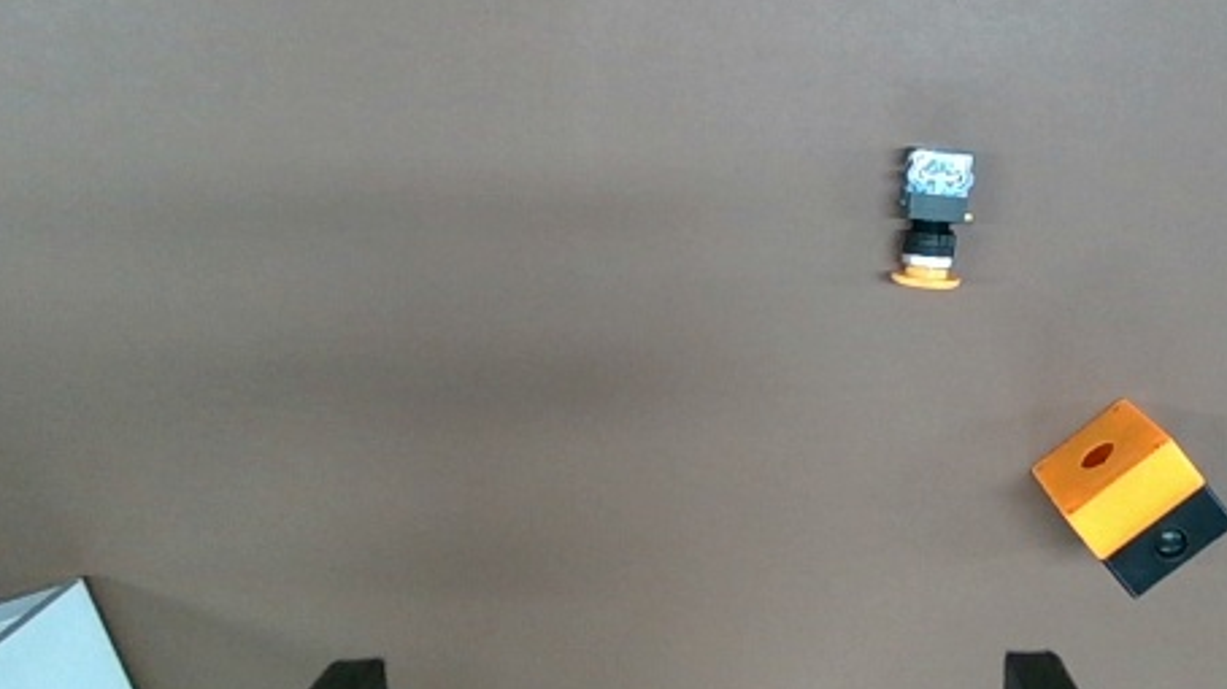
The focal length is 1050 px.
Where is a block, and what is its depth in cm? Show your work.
Pixel: (1122, 479)
Edge pixels: (1081, 431), (1184, 560)
Size in pixels = √((1184 − 1081)² + (560 − 431)²) = 165 px
Actual size ≈ 9.2 cm
Distance from the camera = focal length × actual size ÷ size in pixels = 1050 × 9.2 ÷ 165 = 58.5 cm
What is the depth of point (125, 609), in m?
0.646
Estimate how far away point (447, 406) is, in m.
0.624
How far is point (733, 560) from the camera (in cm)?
65.0
